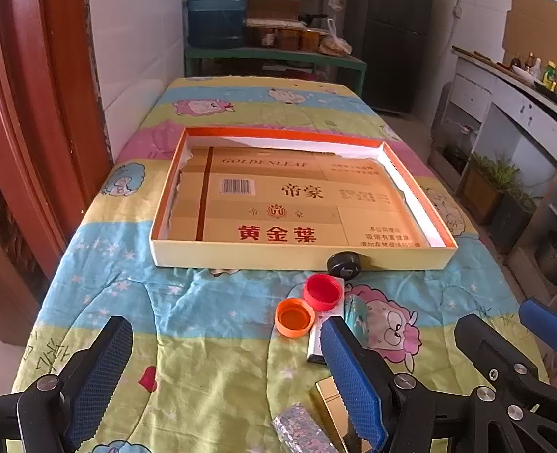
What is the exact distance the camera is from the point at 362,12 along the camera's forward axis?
5.907ft

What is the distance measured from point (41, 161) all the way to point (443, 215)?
1.674ft

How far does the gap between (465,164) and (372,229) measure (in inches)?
55.58

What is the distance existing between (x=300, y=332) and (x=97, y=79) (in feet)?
1.20

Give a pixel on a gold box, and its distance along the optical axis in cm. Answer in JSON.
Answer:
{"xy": [338, 419], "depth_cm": 16.1}

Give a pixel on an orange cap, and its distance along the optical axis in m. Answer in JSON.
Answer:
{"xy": [294, 317], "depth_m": 0.228}

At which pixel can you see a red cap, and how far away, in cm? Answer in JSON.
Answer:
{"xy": [323, 291], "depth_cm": 23.5}

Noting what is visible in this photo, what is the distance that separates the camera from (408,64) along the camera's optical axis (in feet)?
6.78

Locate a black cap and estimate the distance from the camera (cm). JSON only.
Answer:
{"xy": [344, 265], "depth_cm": 25.2}

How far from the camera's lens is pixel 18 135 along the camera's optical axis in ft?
0.74

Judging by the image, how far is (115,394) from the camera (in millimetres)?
160

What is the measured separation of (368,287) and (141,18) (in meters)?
0.60

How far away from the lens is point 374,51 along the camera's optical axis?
6.483 feet

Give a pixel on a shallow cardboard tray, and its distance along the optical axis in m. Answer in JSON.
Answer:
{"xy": [298, 258], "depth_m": 0.257}

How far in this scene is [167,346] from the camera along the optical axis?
0.647ft

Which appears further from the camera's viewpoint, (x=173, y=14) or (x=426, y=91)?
(x=426, y=91)

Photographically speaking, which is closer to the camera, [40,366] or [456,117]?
[40,366]

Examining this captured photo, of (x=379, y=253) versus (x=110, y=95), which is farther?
(x=110, y=95)

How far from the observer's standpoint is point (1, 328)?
50.1cm

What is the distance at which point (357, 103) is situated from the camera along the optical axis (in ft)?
2.27

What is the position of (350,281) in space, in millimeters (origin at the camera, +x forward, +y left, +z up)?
(268, -66, -49)

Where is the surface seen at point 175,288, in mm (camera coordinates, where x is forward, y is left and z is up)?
(236, 84, -51)
